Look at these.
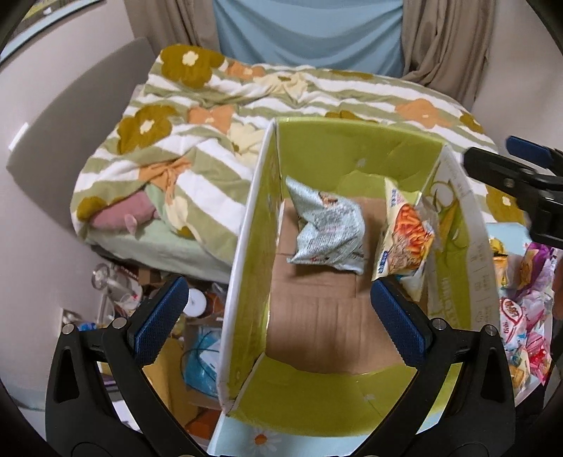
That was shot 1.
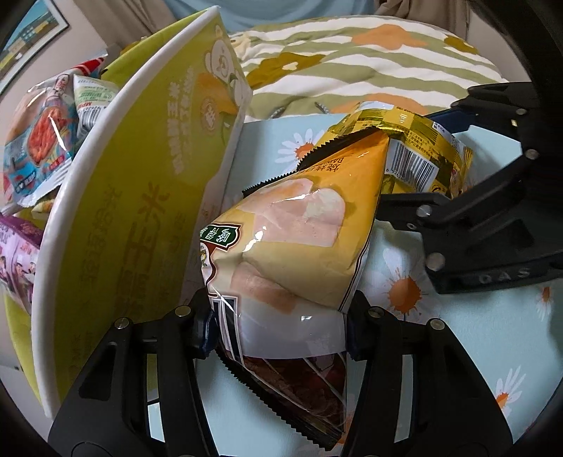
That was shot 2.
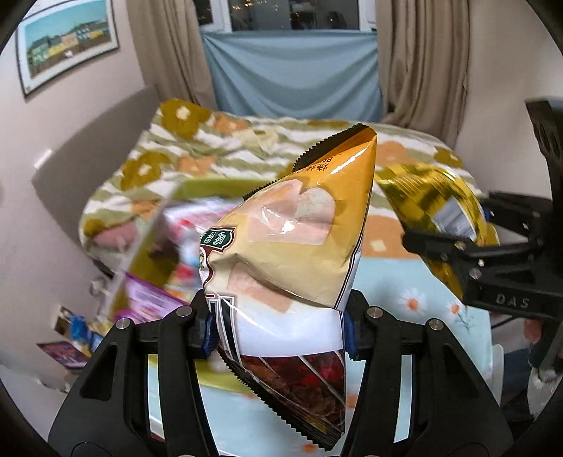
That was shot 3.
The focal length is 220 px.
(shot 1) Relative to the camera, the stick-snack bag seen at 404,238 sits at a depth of 197mm.
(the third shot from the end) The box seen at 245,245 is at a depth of 167mm.
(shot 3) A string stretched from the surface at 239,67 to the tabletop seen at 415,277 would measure 1519mm.
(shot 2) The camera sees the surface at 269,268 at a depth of 69mm.
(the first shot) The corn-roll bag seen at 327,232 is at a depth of 223mm.
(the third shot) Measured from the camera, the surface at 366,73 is 1100mm away.
